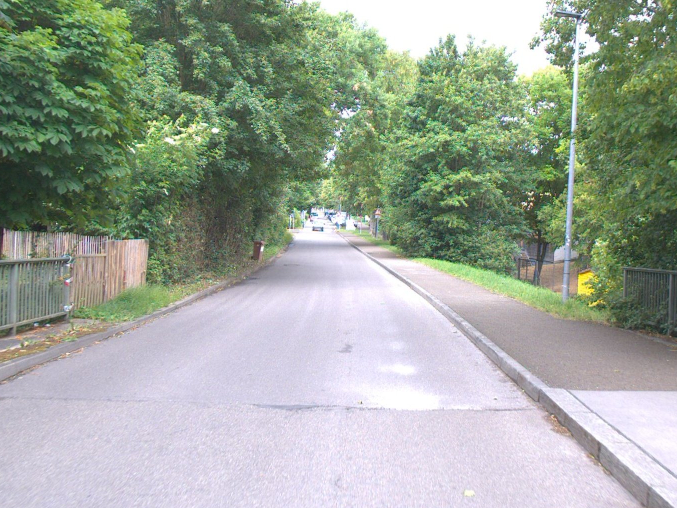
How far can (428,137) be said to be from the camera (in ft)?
146

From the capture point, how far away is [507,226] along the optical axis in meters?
48.2

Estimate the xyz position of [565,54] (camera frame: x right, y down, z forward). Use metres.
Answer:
(6.76, -5.66, 23.59)

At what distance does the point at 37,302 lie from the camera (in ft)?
39.6

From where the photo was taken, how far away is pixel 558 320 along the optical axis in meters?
14.8

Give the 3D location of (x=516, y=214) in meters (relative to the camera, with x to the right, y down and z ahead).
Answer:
(10.24, -2.14, 45.87)

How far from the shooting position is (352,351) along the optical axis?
11033 mm

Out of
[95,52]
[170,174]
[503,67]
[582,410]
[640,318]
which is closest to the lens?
[582,410]

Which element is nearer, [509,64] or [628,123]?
[628,123]

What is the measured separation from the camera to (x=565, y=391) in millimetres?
7510

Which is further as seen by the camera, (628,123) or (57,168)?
(57,168)

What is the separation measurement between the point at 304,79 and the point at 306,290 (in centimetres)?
743

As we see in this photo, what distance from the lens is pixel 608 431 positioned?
5.91m

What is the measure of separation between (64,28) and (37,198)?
2.95 metres

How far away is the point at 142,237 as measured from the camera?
60.5ft

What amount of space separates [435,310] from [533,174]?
33265 millimetres

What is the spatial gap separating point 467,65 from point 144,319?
109 ft

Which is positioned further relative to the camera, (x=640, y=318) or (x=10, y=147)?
(x=640, y=318)

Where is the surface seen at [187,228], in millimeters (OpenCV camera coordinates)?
(-3990, -650, 21593)

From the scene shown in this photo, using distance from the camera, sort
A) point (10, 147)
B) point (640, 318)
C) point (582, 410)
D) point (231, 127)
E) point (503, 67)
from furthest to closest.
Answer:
point (503, 67), point (231, 127), point (640, 318), point (10, 147), point (582, 410)

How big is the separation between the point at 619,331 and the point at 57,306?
352 inches

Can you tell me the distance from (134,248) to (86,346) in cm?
637

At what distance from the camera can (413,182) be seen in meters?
45.2
